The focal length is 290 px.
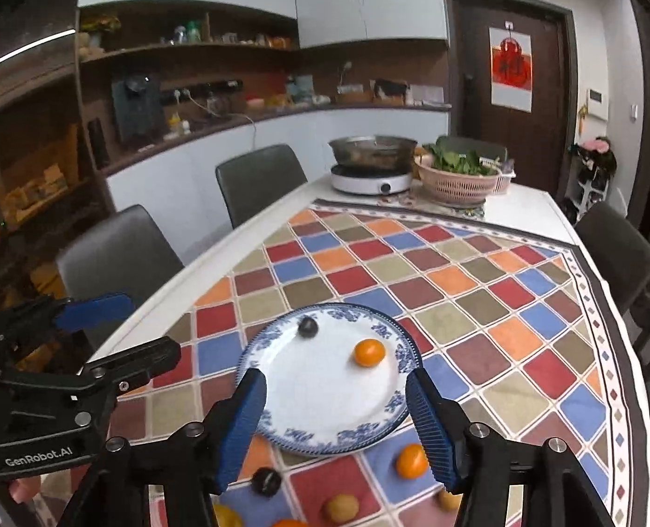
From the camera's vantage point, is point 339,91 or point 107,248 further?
point 339,91

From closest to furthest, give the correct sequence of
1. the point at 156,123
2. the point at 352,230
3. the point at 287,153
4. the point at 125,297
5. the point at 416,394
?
the point at 416,394
the point at 125,297
the point at 352,230
the point at 287,153
the point at 156,123

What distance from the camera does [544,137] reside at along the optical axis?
1570 millimetres

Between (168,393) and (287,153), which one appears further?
(287,153)

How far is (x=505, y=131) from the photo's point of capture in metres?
1.721

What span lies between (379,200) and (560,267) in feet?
1.620

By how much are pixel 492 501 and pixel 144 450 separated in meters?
0.097

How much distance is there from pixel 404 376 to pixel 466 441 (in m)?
0.237

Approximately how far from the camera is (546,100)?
55.75 inches

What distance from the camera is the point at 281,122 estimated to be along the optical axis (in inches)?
59.58

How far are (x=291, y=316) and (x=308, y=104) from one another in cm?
192.8

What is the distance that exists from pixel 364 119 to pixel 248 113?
0.768 meters

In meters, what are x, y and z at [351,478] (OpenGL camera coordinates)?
(0.023, -0.195, -0.208)

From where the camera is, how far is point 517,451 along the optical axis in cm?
5.9

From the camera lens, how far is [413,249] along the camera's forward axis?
1.761ft

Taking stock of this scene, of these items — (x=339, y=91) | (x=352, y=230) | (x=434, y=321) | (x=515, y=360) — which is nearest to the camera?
(x=515, y=360)

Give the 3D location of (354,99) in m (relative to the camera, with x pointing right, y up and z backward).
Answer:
(0.199, 1.211, -1.861)

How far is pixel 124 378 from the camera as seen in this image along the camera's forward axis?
9.5cm

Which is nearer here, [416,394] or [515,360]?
[416,394]

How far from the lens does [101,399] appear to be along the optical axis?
0.080 metres

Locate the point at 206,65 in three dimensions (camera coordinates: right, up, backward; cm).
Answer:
(-72.2, 123.1, -133.8)

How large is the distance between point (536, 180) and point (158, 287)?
2.513m

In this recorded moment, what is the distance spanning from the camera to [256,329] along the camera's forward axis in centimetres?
39.3
